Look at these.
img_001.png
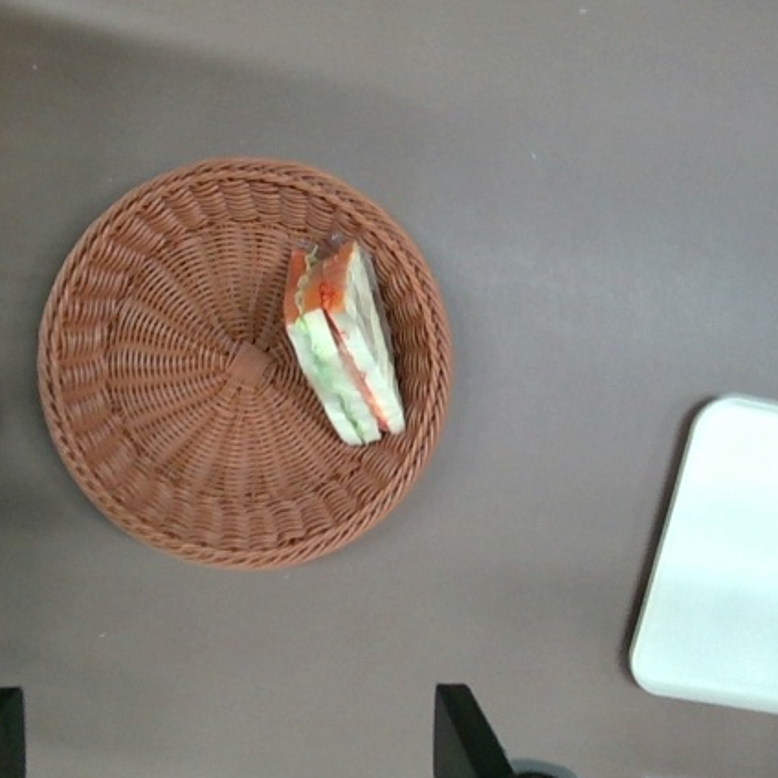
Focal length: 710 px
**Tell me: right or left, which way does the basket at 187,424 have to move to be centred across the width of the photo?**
Right.

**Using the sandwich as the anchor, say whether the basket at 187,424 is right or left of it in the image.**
Left.

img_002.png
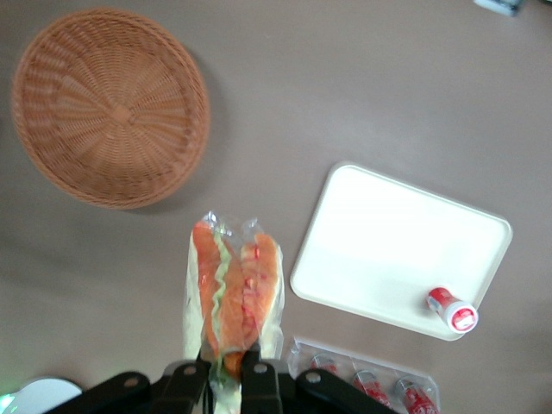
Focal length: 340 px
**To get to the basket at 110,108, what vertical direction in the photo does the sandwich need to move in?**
Up.

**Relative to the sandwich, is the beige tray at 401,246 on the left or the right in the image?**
Right.

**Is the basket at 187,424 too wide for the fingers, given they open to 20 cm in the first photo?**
Yes.

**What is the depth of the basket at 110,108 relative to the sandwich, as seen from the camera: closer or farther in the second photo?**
Farther.

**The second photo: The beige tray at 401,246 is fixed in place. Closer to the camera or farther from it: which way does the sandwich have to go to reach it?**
Farther.

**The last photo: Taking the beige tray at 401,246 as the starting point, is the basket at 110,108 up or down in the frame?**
Up.

